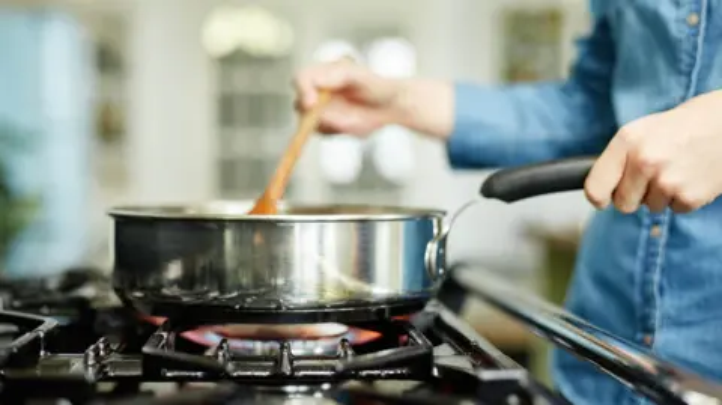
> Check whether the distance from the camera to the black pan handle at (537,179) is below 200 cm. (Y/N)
Y.
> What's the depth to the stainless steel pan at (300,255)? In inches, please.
Estimated at 37.6 in.
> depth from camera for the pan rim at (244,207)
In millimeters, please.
Roughly 1242 mm.
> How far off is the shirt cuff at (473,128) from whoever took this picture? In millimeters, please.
The shirt cuff at (473,128) sits about 1281 mm away.
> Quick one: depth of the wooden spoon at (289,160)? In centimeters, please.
114.5 cm.
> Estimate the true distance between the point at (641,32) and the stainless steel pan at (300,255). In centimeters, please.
Looks like 36.4 cm.
